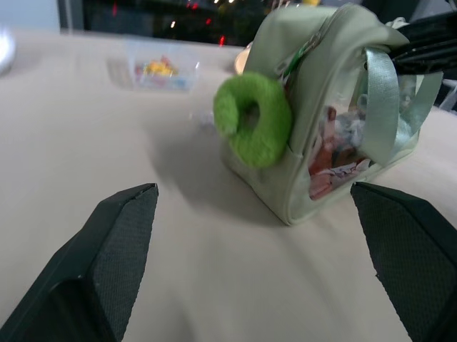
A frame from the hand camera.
Camera-to-green plush keychain range? (Unit: cm) Answer in JSON. Answer: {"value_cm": 19.1}
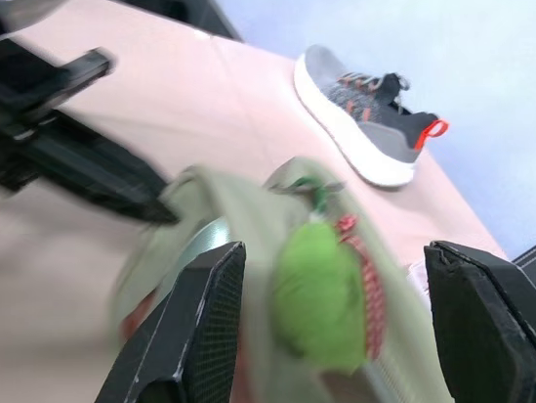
Camera-to-plush range? (Unit: cm) Answer in JSON. Answer: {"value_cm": 13.1}
